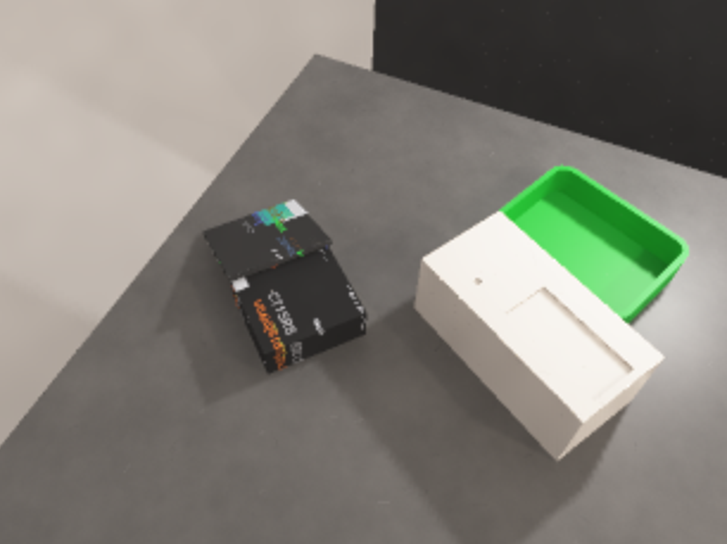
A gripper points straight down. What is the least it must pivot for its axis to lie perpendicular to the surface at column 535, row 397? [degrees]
90
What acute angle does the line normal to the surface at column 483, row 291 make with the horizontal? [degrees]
89
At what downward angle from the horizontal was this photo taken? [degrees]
55
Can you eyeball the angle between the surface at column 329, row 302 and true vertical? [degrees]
90
